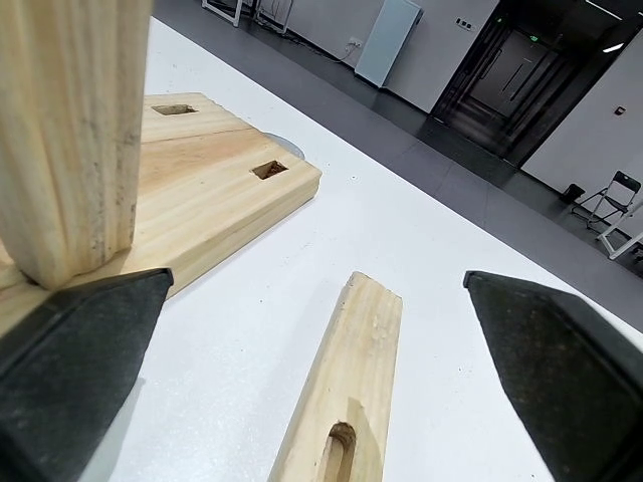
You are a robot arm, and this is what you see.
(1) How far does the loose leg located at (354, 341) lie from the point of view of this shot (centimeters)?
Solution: Roughly 14.7 centimeters from the viewpoint.
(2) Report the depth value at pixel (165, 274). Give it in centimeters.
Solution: Depth: 8.8 centimeters.
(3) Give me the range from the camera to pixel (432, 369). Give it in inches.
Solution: About 7.3 inches.
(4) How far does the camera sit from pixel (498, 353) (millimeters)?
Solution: I'd say 81 millimeters.
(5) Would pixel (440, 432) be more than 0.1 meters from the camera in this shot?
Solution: Yes.
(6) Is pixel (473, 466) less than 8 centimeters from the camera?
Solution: No.
